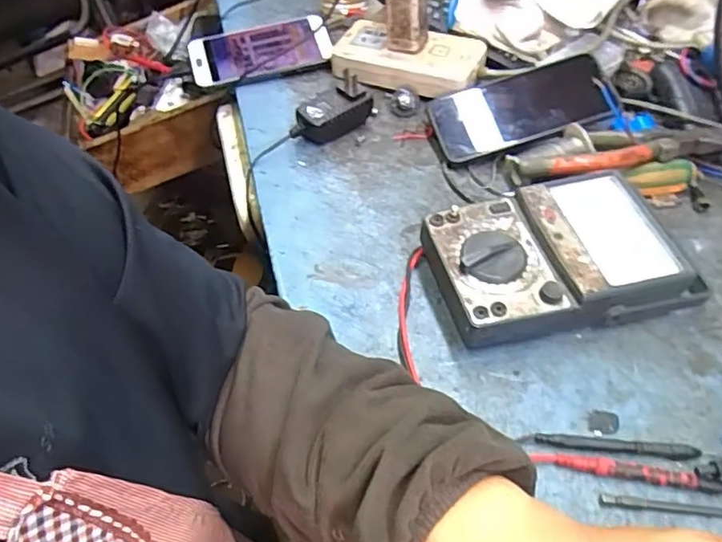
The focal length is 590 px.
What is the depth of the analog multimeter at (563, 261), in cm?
44.6
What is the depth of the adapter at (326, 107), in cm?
57.0
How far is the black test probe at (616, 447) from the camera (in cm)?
38.1
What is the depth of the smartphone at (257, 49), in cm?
64.9
